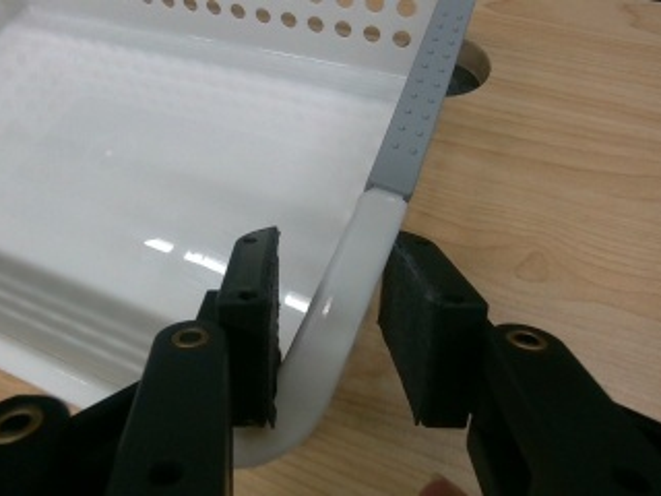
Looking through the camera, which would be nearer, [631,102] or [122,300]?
[122,300]

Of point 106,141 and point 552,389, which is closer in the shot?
point 552,389

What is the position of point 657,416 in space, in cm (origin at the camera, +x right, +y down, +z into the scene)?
(10.7, 5.6, 15.9)

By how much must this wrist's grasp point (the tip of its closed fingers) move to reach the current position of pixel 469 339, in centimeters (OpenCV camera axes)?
(2.5, 0.9, -3.5)

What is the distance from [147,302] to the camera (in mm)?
178

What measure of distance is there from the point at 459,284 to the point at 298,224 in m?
0.122

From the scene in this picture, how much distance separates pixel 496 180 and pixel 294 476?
149mm

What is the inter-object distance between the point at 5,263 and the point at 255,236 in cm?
15.9

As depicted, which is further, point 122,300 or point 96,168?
point 96,168

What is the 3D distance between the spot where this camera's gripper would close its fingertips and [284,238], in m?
0.083

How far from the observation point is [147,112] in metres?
0.233

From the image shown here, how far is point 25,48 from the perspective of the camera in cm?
26.2

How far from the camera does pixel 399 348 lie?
0.304ft

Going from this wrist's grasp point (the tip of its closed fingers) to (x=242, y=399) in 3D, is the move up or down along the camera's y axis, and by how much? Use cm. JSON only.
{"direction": "down", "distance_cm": 2.1}

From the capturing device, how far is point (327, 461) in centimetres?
15.0

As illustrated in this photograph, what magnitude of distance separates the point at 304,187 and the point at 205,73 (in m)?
0.099

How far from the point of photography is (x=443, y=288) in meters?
0.080

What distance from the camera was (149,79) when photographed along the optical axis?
245 millimetres

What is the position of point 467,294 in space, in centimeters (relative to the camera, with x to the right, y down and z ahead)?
(2.3, 0.8, 7.9)

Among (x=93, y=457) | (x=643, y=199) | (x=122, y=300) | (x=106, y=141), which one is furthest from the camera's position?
(x=106, y=141)

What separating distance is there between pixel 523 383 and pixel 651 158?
0.198 meters

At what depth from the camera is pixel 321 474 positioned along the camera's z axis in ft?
0.486

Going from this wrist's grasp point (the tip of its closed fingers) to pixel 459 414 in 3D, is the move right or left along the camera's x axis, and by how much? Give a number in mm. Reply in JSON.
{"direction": "right", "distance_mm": 25}

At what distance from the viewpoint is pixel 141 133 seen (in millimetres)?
225

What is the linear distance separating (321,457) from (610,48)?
0.826 feet

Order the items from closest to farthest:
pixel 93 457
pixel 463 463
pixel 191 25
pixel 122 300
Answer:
1. pixel 93 457
2. pixel 463 463
3. pixel 122 300
4. pixel 191 25

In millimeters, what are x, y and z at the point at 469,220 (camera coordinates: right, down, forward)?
(59, -12, 198)
